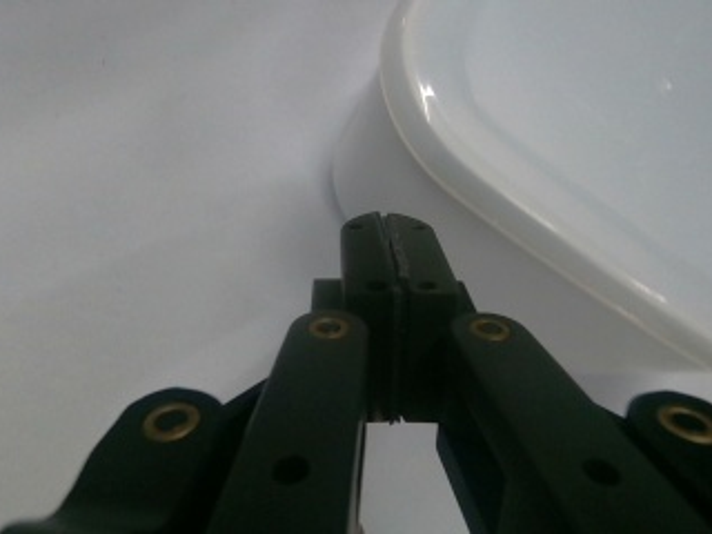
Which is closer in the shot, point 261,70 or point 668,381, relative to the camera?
point 261,70

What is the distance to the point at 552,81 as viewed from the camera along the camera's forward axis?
101mm

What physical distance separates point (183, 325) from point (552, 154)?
9.6cm

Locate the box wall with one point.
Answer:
(368, 167)

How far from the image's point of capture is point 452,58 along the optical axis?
9.3cm

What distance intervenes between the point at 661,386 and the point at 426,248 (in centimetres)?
13.3

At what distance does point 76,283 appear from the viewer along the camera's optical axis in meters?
0.119

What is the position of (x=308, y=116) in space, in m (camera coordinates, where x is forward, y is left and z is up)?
(0.153, 0.015, 0.048)

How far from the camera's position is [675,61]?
0.116m

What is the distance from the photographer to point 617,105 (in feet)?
0.346

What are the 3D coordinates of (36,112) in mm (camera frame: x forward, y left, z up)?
(127, 85, 41)

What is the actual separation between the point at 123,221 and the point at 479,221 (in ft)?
0.300

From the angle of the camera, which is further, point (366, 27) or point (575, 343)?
point (366, 27)

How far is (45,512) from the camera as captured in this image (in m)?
0.105

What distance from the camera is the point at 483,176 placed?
9.0cm

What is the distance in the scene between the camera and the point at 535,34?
0.102 m

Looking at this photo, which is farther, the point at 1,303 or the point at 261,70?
the point at 261,70
